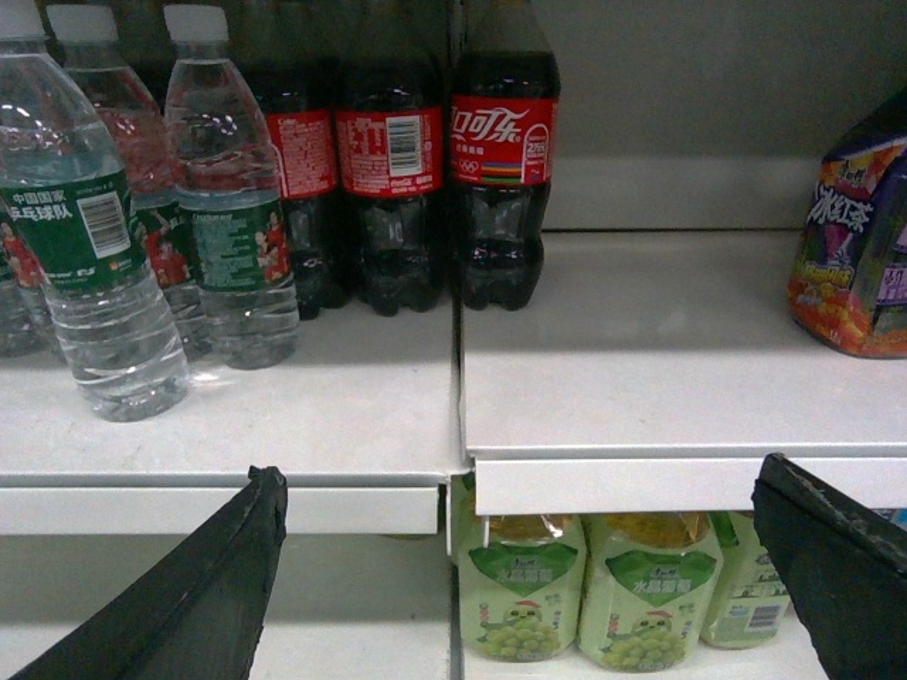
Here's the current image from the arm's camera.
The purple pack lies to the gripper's right.
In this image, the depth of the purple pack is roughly 371 mm.
